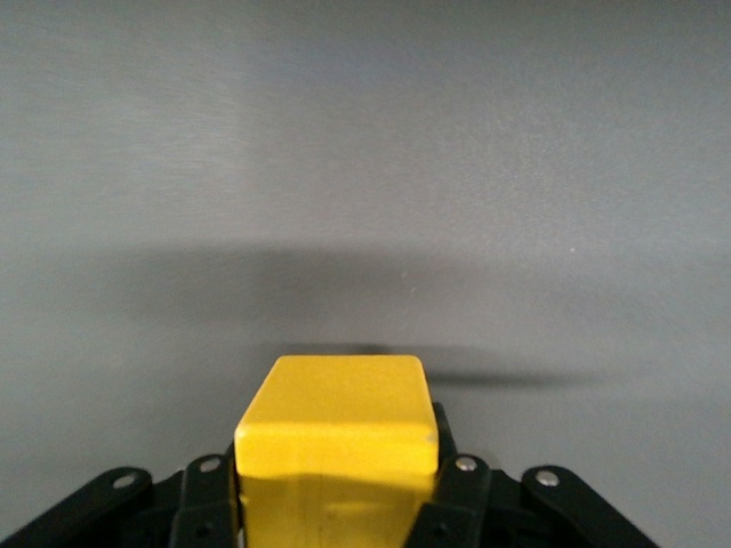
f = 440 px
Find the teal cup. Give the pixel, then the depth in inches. Not found.
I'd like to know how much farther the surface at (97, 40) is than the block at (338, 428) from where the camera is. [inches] 2.4
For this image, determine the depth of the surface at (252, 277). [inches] 7.0
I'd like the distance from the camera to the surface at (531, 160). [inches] 6.4
